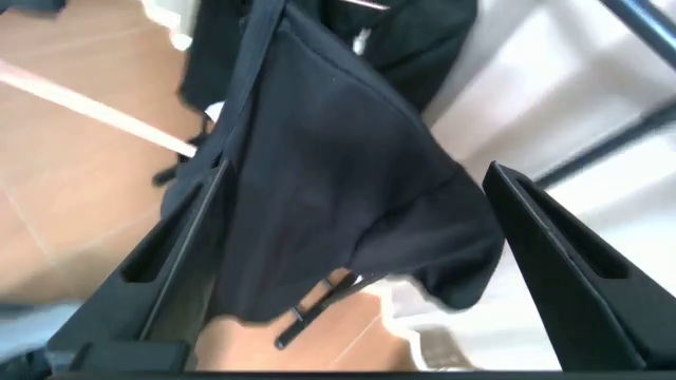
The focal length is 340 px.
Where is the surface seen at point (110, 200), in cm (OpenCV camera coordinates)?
(-76.0, 3.9, 115.0)

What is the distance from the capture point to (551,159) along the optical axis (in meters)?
0.650

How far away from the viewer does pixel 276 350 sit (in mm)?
1151

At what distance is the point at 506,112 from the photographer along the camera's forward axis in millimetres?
672

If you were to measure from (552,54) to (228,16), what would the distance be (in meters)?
0.552

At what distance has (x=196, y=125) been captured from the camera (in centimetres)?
133.6

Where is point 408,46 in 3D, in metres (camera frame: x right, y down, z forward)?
(0.132, -0.257, 0.621)

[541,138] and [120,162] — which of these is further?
[120,162]

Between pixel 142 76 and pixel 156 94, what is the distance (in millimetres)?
96

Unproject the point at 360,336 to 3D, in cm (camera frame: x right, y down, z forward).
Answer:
(9.5, 54.9, 127.1)

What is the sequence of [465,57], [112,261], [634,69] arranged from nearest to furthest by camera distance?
[634,69], [465,57], [112,261]

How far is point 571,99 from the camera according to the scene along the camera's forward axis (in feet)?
1.887

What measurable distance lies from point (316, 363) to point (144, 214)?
784 millimetres

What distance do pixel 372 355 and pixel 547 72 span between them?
1.087 metres

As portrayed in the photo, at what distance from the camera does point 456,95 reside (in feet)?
2.417

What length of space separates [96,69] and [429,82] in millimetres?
1268

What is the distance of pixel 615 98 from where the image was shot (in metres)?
0.527

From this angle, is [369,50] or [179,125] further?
[179,125]

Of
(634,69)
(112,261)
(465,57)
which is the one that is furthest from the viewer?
(112,261)

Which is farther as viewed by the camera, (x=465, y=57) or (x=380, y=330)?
(x=380, y=330)

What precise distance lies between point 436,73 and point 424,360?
1066mm

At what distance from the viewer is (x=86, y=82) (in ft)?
4.135

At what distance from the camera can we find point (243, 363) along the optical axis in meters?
1.103
